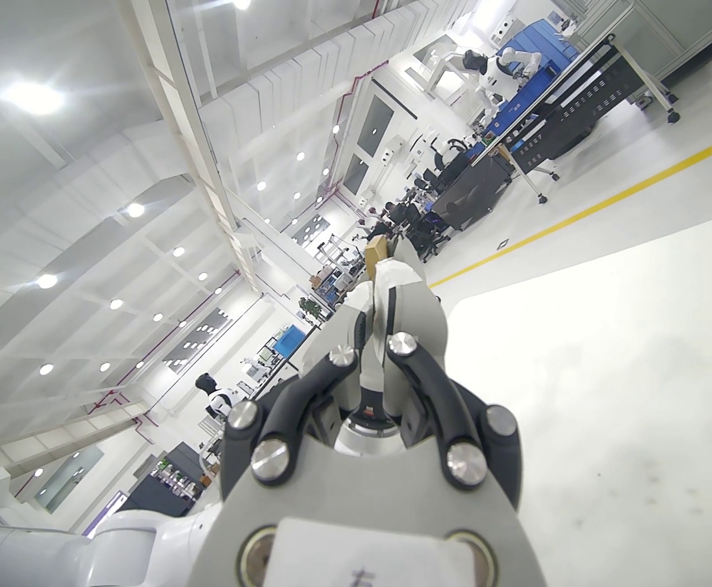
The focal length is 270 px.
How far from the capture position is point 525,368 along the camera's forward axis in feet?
1.269

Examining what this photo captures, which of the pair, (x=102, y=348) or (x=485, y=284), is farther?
(x=102, y=348)

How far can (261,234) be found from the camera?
4.963 m

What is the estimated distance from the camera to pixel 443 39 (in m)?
5.387

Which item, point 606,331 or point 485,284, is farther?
point 485,284

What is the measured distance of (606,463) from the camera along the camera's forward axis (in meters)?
0.225

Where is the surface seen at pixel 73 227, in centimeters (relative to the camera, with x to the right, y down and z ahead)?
(-321.8, -63.0, 278.5)

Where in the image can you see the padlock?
(376,249)

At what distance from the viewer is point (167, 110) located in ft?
9.548

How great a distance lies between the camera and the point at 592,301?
357 millimetres

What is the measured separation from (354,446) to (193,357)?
774.1 cm

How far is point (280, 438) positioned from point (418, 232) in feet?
16.350

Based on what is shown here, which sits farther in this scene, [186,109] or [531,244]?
[186,109]

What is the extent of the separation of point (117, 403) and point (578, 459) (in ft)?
27.993

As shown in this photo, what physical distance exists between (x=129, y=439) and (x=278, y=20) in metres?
8.616

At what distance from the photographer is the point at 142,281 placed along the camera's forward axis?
4.994 m

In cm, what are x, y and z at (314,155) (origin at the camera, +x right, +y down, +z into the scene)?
(-102.3, -306.0, 635.0)

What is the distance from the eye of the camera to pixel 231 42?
3181mm
